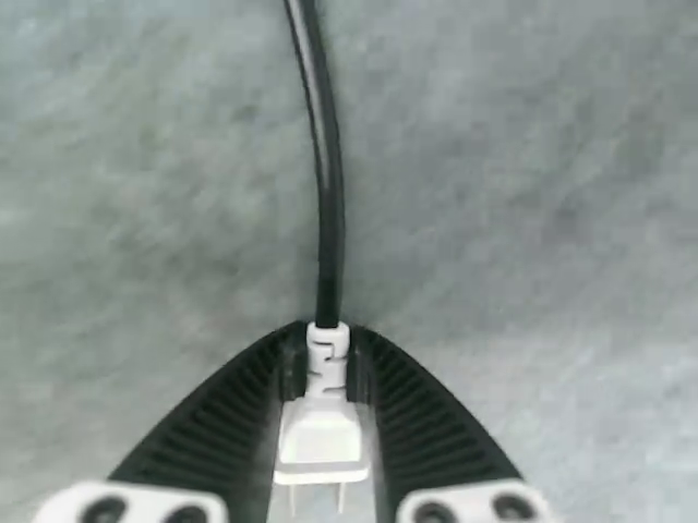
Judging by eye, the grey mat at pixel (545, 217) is 0.116 metres from the camera.
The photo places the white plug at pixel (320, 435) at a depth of 0.122 metres.
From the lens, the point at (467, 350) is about 0.132 metres away.
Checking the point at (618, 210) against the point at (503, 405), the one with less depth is the point at (618, 210).
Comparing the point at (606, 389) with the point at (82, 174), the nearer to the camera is the point at (82, 174).
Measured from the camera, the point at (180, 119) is 0.102 metres away.
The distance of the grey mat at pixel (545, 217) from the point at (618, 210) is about 0.017 metres.
